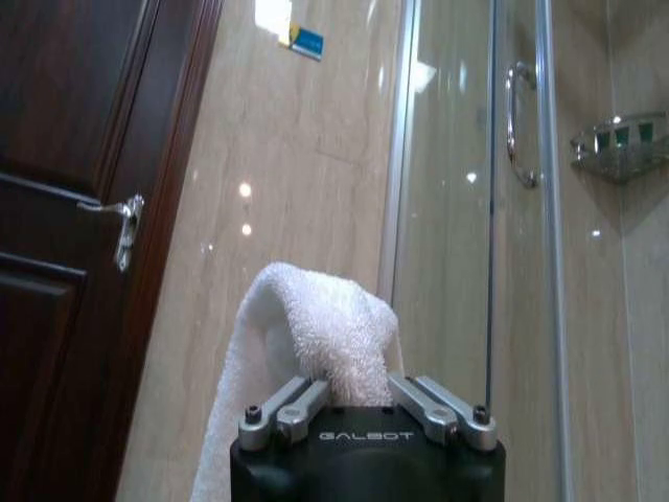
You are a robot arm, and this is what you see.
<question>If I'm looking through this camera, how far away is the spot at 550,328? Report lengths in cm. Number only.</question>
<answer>42.6</answer>
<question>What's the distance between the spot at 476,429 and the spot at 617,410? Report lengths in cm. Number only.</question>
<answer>121.9</answer>
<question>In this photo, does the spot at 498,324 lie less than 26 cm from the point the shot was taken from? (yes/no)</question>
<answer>no</answer>
